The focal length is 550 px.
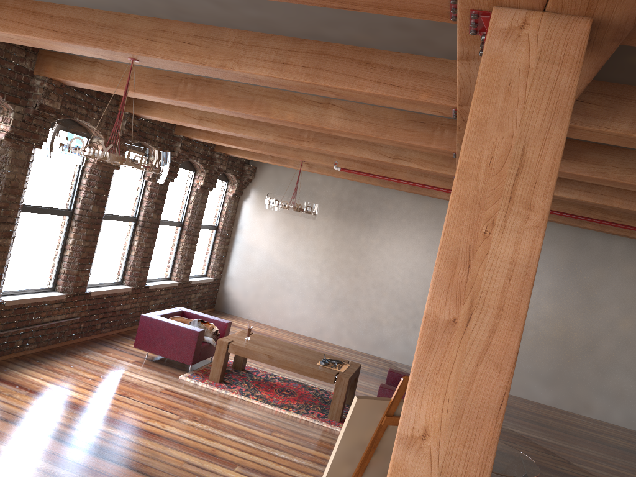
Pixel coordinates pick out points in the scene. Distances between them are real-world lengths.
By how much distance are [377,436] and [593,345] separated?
8.64m

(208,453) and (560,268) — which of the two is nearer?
(208,453)

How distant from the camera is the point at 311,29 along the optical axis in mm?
3225

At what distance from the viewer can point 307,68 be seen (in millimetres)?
3402

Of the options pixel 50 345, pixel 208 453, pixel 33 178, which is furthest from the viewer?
pixel 50 345

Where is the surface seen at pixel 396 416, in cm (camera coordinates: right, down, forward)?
(37, 96, 260)

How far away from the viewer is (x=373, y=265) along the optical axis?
10841mm

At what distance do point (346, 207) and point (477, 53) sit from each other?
892 cm

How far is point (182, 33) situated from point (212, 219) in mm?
7624

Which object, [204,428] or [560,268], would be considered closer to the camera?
[204,428]

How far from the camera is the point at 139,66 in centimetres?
538

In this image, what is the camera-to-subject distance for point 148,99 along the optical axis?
5.56 metres

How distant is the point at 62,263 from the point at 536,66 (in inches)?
264

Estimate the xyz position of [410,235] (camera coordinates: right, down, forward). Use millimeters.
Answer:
(1795, 428, 10709)

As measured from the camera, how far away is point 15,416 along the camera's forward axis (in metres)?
4.91

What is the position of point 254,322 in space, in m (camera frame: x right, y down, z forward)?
(-1.29, 2.24, 11.29)

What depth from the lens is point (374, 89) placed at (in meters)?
3.29

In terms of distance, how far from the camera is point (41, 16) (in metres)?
3.91

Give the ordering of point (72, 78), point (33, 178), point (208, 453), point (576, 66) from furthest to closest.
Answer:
point (33, 178) > point (72, 78) > point (208, 453) > point (576, 66)

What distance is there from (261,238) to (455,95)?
28.2 feet

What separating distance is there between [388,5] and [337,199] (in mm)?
9124

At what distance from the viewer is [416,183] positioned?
6954 mm
